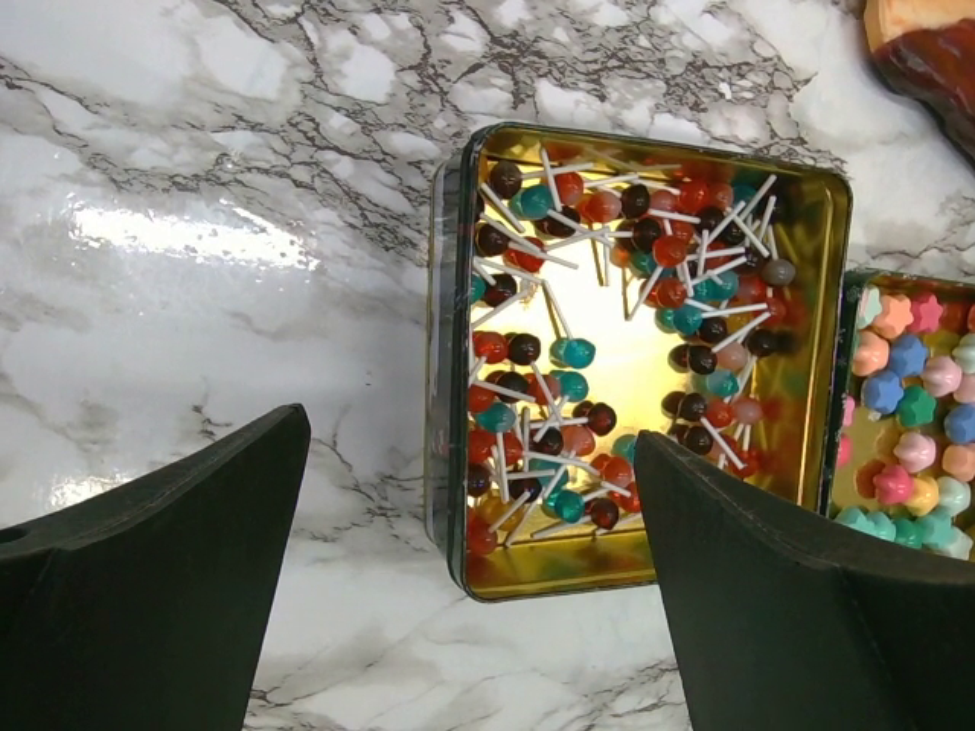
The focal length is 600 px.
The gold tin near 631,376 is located 154 mm from the end effector's fingertips.
